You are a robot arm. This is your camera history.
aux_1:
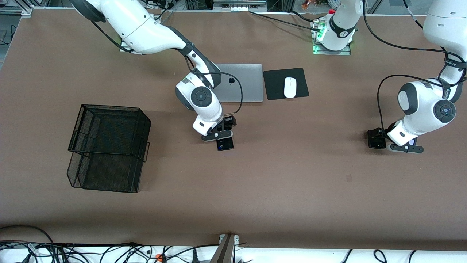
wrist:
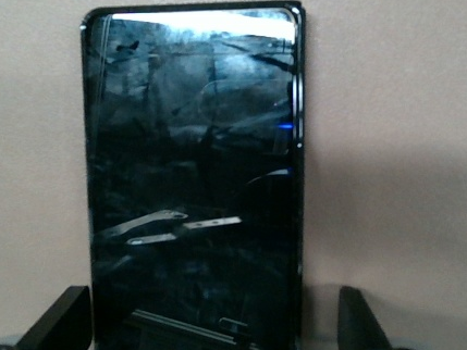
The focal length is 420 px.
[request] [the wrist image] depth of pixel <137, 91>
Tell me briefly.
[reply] Estimated at 134 millimetres.
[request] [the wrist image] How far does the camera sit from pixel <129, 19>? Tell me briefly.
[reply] Close to 130 millimetres.
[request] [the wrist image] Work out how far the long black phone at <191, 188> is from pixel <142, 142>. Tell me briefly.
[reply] Around 22 millimetres.
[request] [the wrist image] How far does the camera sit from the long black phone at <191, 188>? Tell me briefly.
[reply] 137 millimetres.
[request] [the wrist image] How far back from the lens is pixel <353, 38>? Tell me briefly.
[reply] About 129 millimetres.
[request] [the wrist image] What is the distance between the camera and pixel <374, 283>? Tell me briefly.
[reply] 144 millimetres or so.
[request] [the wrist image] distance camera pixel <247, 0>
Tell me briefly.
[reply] 132 millimetres or so.
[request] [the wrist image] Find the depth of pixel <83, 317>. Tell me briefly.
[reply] Around 148 millimetres.
